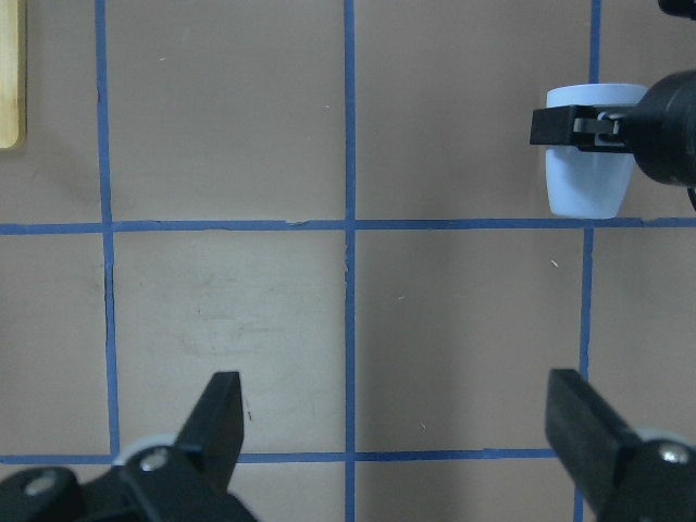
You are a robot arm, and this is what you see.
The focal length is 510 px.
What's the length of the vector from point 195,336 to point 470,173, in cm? Estimated: 32.0 cm.
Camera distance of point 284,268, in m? That's 0.508 m.
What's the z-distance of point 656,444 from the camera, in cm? About 10.2 cm from the camera.
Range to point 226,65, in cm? I'd estimate 49.4 cm.
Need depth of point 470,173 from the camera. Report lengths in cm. It's about 50.5 cm away.
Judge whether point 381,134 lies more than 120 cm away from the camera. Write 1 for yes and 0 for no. 0
